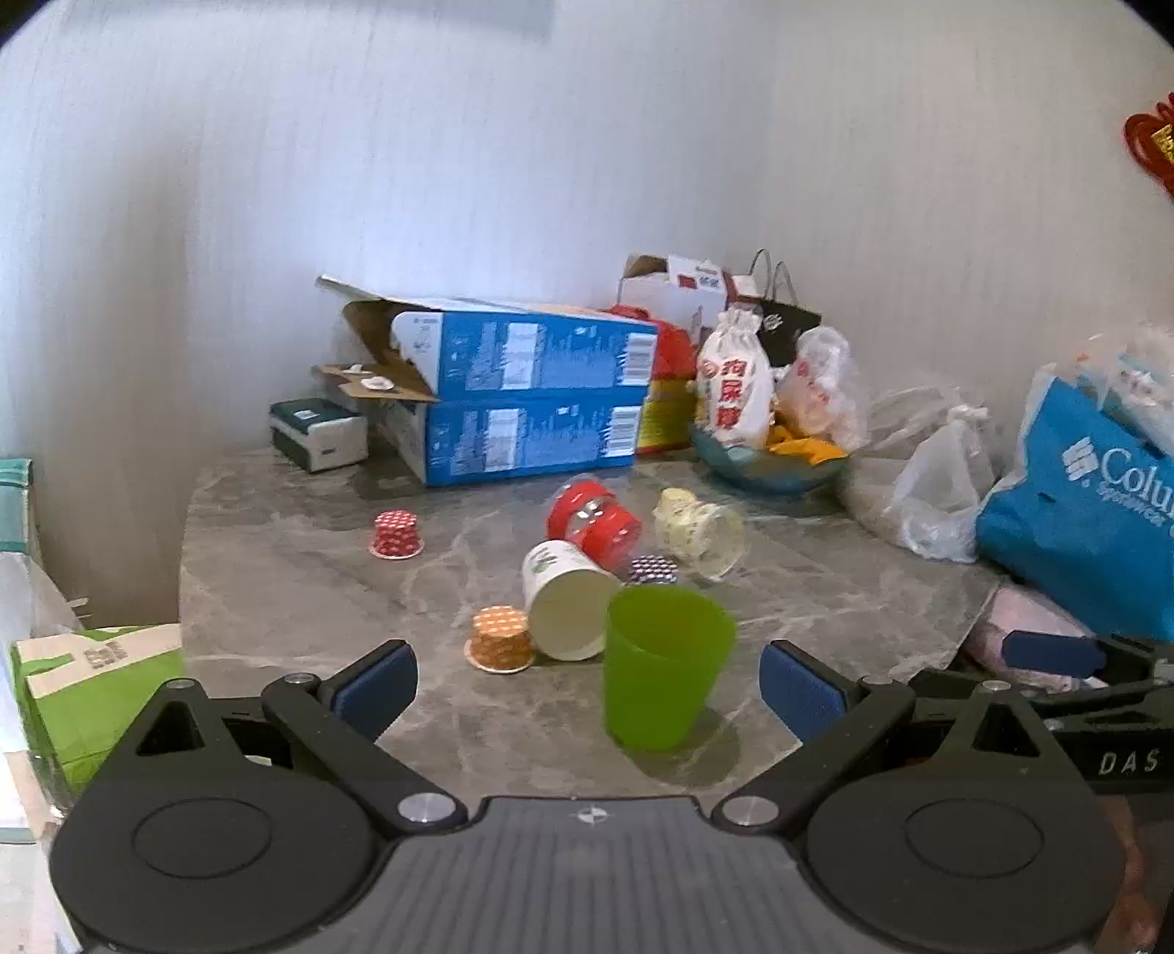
The green cup at <650, 697> has a width of 6cm.
When the green cup at <650, 697> and the white paper cup at <569, 591> are compared by distance to the camera, the closer is the green cup.
